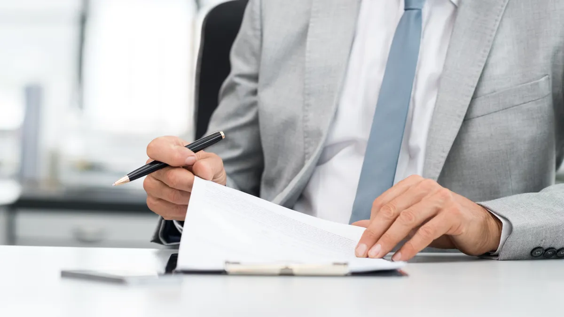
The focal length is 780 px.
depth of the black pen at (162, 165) Approx. 89.5 cm
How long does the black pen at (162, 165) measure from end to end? Approx. 14.1 cm
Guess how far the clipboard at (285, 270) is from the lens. Approx. 68.9 cm
